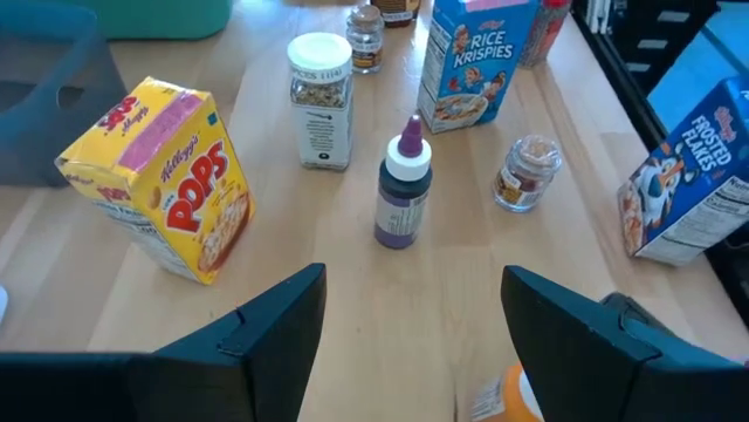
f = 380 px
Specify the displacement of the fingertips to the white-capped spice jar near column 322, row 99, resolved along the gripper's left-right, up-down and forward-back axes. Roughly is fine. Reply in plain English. 0.05 meters to the left, 0.04 meters up and 0.19 meters forward in the hand's frame.
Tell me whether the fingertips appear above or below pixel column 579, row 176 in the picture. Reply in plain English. In the picture, the fingertips are below pixel column 579, row 176.
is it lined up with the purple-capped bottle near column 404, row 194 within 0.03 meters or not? yes
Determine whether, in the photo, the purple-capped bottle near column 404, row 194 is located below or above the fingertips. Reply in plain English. In the photo, the purple-capped bottle near column 404, row 194 is above the fingertips.
